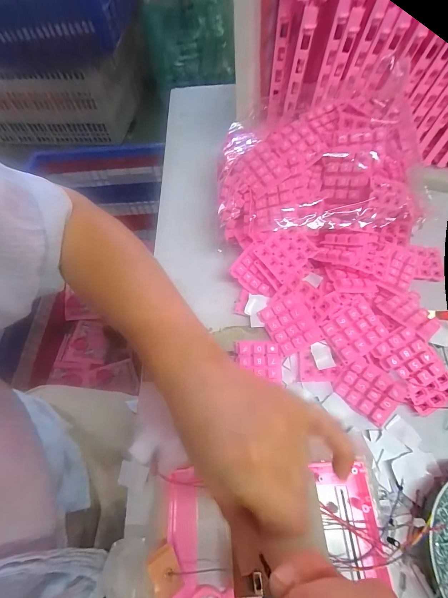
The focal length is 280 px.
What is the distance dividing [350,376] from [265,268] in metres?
0.148

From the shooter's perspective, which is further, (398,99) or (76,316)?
(76,316)

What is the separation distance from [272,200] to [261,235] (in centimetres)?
4.3

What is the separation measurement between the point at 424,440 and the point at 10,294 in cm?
39.1

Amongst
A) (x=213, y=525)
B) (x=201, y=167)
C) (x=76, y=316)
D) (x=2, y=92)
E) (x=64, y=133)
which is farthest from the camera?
(x=64, y=133)

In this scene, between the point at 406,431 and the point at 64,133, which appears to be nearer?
the point at 406,431

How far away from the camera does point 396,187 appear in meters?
0.317

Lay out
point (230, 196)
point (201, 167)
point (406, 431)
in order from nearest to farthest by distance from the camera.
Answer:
point (406, 431)
point (230, 196)
point (201, 167)

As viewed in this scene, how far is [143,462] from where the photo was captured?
0.279 m

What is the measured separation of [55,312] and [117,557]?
976 millimetres

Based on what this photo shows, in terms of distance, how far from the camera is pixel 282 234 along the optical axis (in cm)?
33.2

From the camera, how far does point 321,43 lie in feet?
1.159

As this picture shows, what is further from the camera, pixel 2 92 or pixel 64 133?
pixel 64 133

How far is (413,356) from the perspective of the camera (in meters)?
0.287

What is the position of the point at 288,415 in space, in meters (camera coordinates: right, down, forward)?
(0.040, 0.072, 0.174)

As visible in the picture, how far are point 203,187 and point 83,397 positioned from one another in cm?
36.5

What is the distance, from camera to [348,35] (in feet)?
1.090

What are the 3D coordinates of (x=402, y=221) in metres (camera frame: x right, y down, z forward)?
(0.205, -0.089, 0.324)

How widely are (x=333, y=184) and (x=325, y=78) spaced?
15.4 cm

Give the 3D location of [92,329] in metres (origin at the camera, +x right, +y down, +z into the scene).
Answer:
(-0.477, 0.111, 1.022)

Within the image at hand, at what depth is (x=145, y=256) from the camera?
0.273m

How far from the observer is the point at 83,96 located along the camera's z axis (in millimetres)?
1394

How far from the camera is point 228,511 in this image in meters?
0.174
